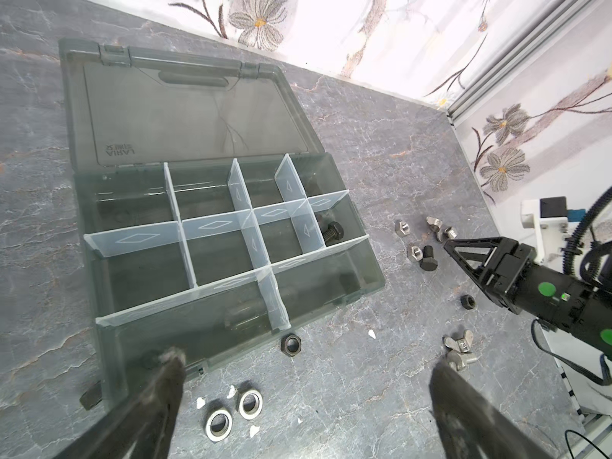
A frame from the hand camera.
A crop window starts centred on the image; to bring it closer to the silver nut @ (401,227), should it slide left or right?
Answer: right
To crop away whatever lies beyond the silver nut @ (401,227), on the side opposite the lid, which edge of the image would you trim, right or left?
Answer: right
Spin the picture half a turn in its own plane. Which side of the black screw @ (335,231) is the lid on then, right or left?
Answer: right
